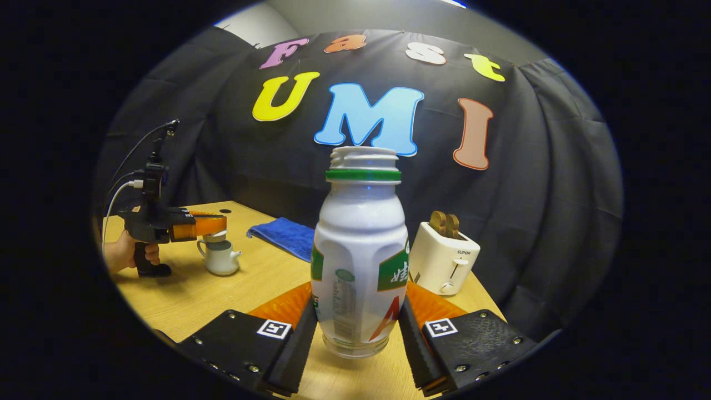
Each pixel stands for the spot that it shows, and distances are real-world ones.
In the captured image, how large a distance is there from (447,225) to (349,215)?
40.8 cm

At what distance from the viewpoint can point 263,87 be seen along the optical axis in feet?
1.904

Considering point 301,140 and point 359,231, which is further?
point 301,140

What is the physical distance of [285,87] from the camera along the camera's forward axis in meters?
0.557

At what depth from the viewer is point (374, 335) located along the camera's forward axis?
0.090m

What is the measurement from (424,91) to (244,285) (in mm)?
818

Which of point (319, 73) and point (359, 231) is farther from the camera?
point (319, 73)

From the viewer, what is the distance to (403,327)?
84mm

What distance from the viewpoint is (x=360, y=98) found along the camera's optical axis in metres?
0.510

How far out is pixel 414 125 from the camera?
0.500m

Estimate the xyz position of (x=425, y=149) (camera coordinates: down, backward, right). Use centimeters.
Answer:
(-19.7, -50.6, 21.7)

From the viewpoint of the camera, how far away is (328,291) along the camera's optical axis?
8.5cm

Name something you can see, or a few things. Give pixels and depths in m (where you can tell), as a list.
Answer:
- white teapot [221, 260]: 0.248 m
- white water bottle [358, 250]
- lid [214, 238]: 0.237 m

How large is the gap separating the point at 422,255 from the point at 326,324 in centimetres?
35.7

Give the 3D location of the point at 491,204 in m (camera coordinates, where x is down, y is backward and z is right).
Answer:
(0.001, -0.508, 0.488)

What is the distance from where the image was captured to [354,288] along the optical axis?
0.078 m

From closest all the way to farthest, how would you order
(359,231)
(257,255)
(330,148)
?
(359,231)
(257,255)
(330,148)

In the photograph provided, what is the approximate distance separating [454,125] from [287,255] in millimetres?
701
